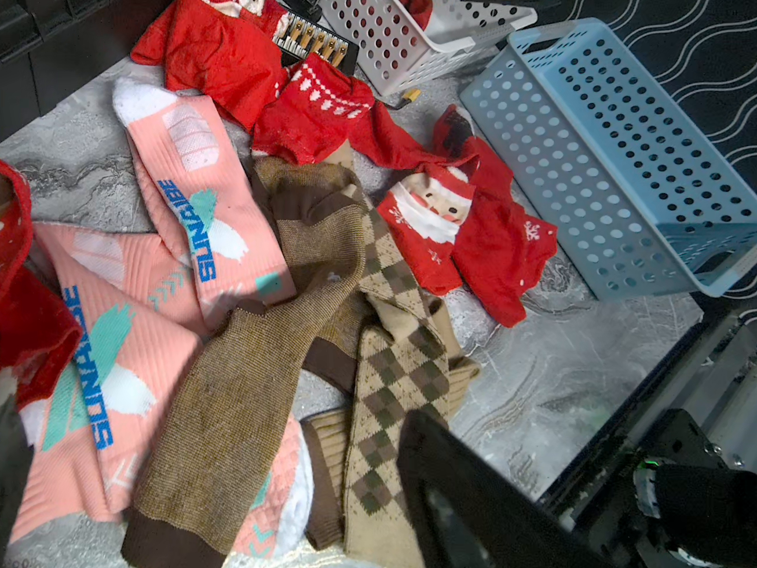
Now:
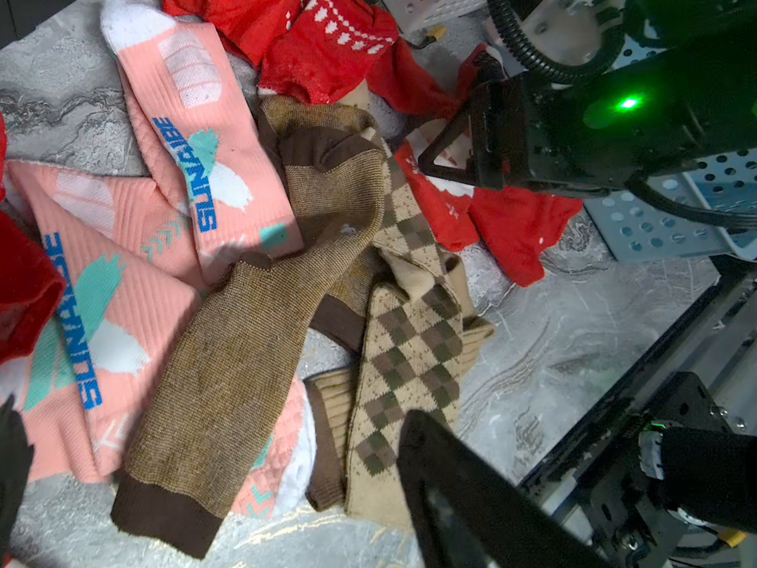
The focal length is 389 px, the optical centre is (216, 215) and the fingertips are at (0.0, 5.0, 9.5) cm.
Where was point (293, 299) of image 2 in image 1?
[286, 342]
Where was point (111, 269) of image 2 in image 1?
[122, 317]
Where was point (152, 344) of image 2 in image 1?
[159, 387]
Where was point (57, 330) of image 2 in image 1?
[74, 374]
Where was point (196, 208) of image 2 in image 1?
[197, 261]
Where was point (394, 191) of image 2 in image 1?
[377, 240]
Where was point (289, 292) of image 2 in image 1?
[281, 335]
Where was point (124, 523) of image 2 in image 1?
[133, 558]
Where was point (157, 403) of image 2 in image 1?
[163, 441]
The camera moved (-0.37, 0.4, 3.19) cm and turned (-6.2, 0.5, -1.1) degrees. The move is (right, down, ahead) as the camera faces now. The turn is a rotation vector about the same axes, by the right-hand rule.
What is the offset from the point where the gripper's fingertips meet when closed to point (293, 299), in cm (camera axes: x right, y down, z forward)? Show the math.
Same point in image 1: (286, 342)
Lens distortion: small
Without the rotation = (286, 342) rotated by (6.2, -0.5, 1.1) degrees = (279, 298)
Disparity in x = 279 − 293 = -14 px
Pixels from centre = 279 − 216 = 63 px
Depth = (focal length × move right − pixels from centre × move ahead) / disparity = (389 × (-0.37) − 63 × 3.19) / (-14) = (-143.93 − 200.97) / (-14) = -344.9 / (-14) = 24.6 cm
Right of the camera ≈ 4.9 cm
Down from the camera ≈ 5.0 cm
From the fingertips = (right, down, depth) − fingertips = (4.9, 5.0, 24.6) − (0.0, 5.0, 9.5) = (4.9, 0.0, 15.1) cm
Between the fingers? no
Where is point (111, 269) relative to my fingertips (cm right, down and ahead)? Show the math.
Same point in image 1: (122, 317)
Lens distortion: small
Without the rotation = (122, 317) rotated by (6.2, -0.5, 1.1) degrees = (119, 271)
Disparity in x = 119 − 111 = 8 px, too small to triangulate
Depth by eye ≈ 21.9 cm
Right of the camera ≈ -5.9 cm
Down from the camera ≈ 2.8 cm
From the fingertips = (right, down, depth) − fingertips = (-5.9, 2.8, 21.9) − (0.0, 5.0, 9.5) = (-5.9, -2.2, 12.4) cm
Between the fingers? no
